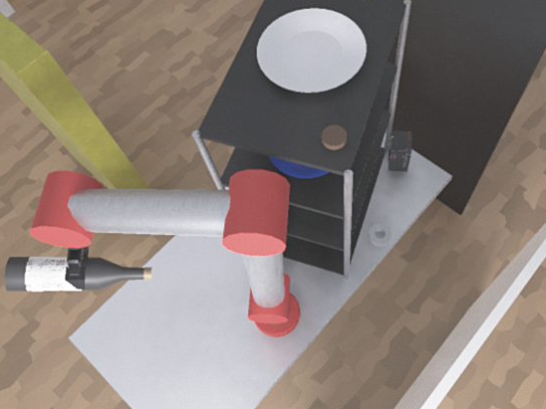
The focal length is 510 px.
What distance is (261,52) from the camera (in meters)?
1.064

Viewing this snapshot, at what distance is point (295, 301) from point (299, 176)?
0.439 meters

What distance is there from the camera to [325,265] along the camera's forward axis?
1.495 metres

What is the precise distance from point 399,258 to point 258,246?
1.721 meters

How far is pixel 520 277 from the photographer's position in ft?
3.167

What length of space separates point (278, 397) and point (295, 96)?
158.8 centimetres

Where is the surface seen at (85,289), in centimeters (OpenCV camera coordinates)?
(-42.6, 19.3, 119.2)

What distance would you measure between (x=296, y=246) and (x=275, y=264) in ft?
1.824

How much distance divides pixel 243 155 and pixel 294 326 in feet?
1.700

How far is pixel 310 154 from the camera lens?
3.153 ft

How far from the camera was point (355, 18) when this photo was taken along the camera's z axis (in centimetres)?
109.9

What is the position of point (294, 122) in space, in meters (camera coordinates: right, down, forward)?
(0.043, -0.161, 0.997)

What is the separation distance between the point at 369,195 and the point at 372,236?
0.142 meters

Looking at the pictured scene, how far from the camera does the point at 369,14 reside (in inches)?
43.29

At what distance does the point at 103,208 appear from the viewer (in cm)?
90.2

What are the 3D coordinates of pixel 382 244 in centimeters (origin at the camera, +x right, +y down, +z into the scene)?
(32.7, 12.0, 149.5)

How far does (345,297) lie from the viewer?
1.458m

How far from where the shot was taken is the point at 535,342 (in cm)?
215.8

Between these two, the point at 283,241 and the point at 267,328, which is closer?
the point at 283,241
